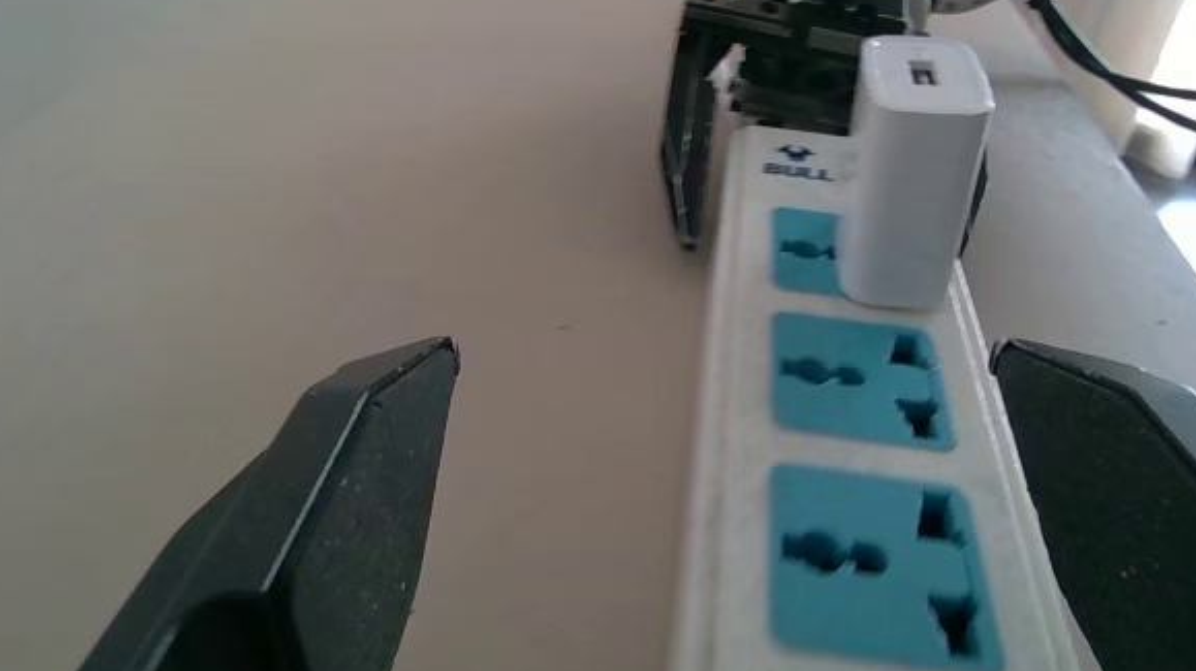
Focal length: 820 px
**If I flick the power strip @ (874, 632) sideways toward whichever left-or-right border of the image is farthest, does it go right or left?**
left

**If objects were handed over in order from the top of the image to the bottom, which of the power strip @ (874, 632) or the charger @ (924, 104) would be handed over last?**
the power strip

